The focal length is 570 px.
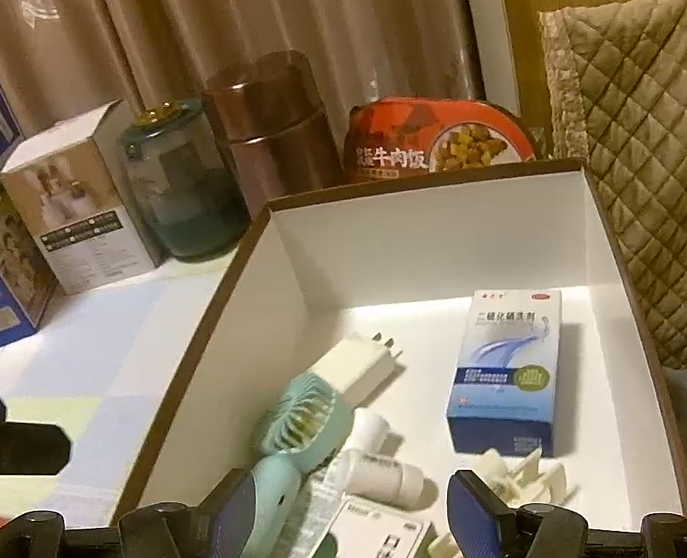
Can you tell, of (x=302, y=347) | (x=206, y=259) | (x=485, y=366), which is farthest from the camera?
(x=206, y=259)

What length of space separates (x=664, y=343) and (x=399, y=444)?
17.36 inches

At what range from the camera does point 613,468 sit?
312mm

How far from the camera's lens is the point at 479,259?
0.450m

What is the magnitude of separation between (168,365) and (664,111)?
53.8 centimetres

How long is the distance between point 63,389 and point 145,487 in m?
0.321

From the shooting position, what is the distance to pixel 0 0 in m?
1.353

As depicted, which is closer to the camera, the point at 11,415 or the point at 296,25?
the point at 11,415

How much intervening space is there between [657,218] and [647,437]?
1.234 ft

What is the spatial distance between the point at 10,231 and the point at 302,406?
1.545 feet

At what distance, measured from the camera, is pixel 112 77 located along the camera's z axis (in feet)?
4.857

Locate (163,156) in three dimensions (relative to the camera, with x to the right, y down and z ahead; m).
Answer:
(-0.186, -0.130, 0.578)

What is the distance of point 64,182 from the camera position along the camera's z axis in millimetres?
584

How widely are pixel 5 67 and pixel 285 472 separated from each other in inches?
67.34

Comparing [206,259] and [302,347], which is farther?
[206,259]

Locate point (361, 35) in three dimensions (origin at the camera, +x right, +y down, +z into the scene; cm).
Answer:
(4.2, -59.0, 131.5)

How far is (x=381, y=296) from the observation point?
1.601 feet

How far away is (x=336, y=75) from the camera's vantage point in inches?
55.80

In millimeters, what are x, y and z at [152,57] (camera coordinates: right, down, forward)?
(-494, -588, 1386)

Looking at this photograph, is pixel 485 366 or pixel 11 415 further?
pixel 11 415

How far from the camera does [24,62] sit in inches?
58.33

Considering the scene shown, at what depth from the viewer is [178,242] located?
24.98 inches

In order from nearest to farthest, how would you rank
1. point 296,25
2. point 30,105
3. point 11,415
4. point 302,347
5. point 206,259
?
point 302,347
point 11,415
point 206,259
point 296,25
point 30,105
